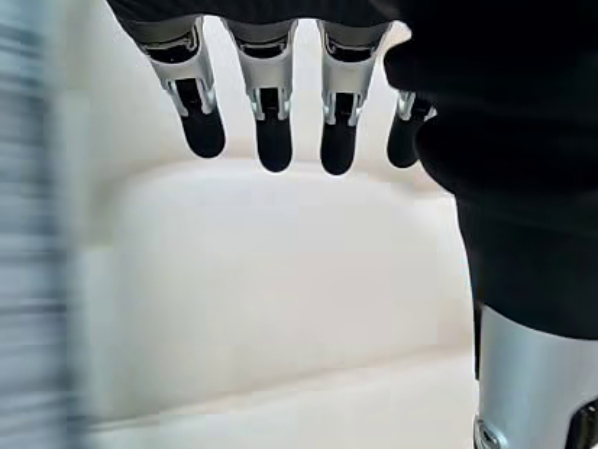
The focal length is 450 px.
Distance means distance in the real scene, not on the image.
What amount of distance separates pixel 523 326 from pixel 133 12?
0.099 metres

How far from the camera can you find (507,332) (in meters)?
0.077

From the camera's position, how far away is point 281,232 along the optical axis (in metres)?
0.371

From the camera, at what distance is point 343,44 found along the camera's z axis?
129 mm

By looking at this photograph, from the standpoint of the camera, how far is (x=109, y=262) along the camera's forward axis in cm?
42.4

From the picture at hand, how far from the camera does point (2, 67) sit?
2.312ft

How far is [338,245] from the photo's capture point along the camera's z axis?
39.9 cm

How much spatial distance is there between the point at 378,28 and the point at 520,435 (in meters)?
0.090

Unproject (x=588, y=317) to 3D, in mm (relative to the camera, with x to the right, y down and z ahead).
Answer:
(44, 14, 67)

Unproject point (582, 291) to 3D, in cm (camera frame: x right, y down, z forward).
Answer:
(4.2, 1.0, 6.6)

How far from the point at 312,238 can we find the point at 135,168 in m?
0.162

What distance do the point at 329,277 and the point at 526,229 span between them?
316 millimetres

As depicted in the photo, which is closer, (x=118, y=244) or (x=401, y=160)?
(x=401, y=160)

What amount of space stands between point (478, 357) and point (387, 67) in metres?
0.058

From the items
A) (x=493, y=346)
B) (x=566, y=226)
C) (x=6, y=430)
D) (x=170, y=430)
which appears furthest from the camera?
(x=6, y=430)

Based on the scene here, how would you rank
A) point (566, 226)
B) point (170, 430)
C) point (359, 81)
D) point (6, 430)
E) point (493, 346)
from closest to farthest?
point (566, 226) < point (493, 346) < point (359, 81) < point (170, 430) < point (6, 430)

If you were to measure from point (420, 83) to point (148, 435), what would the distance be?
0.370 meters

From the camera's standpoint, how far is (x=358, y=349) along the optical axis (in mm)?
368

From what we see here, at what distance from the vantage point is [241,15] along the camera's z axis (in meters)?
0.096

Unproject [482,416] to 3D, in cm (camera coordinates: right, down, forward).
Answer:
(3.8, 3.9, 8.9)

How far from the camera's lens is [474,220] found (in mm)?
74

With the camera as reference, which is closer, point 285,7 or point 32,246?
point 285,7

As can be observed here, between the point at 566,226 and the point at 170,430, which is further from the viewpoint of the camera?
the point at 170,430
